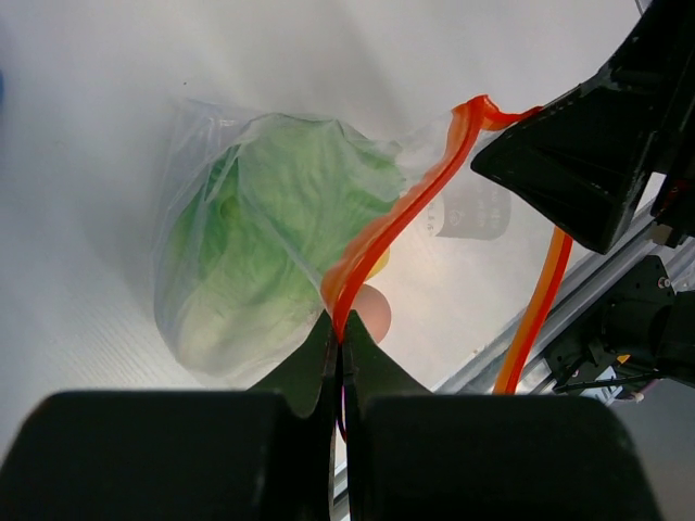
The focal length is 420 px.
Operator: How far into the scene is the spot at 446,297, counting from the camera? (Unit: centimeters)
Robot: 41.9 centimeters
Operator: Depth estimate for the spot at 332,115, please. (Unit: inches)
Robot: 14.6 inches
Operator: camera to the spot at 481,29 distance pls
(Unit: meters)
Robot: 0.420 meters
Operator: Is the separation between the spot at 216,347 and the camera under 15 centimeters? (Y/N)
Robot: N
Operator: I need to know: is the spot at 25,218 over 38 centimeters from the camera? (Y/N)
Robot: N
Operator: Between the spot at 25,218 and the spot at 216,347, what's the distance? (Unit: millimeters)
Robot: 165 millimeters
